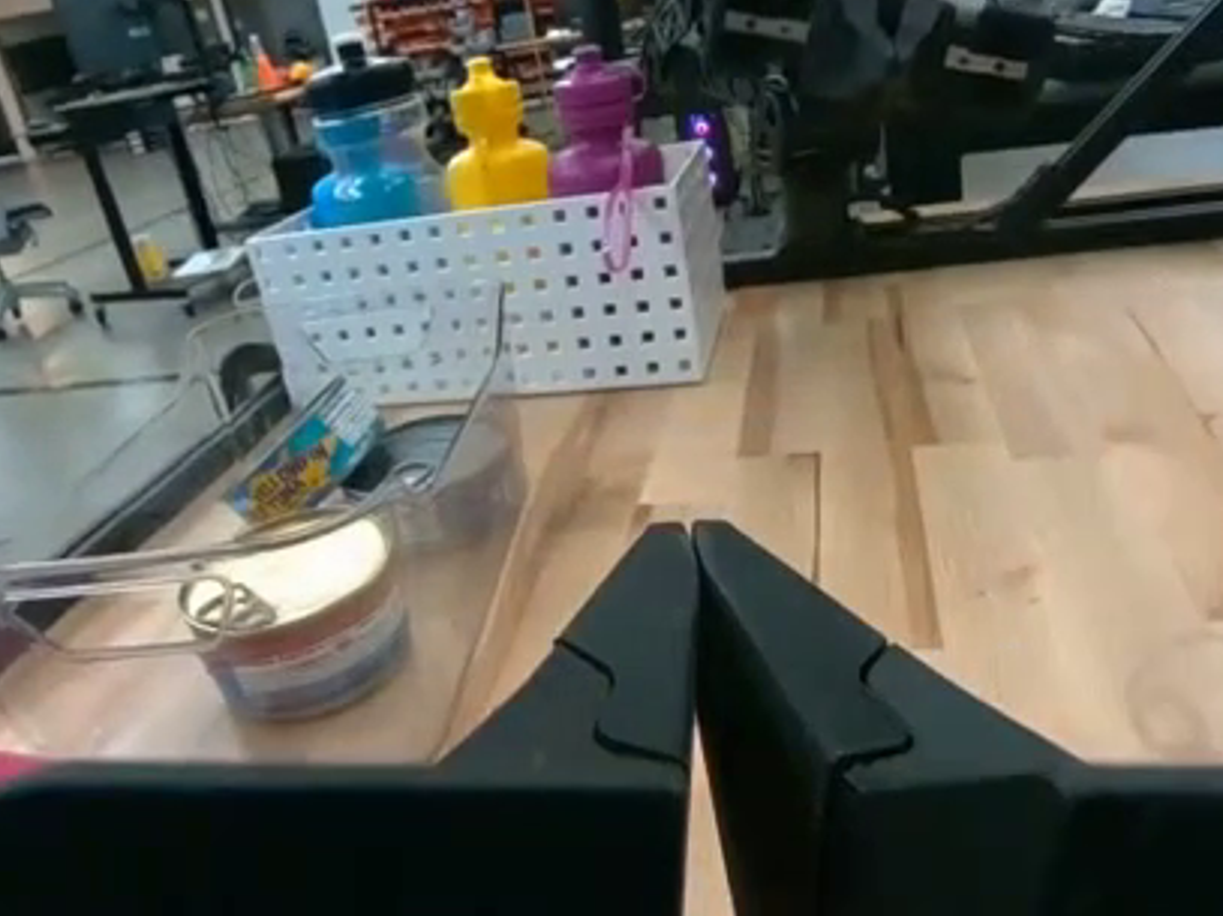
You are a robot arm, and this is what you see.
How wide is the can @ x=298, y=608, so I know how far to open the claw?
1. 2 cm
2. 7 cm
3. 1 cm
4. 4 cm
2. 7 cm
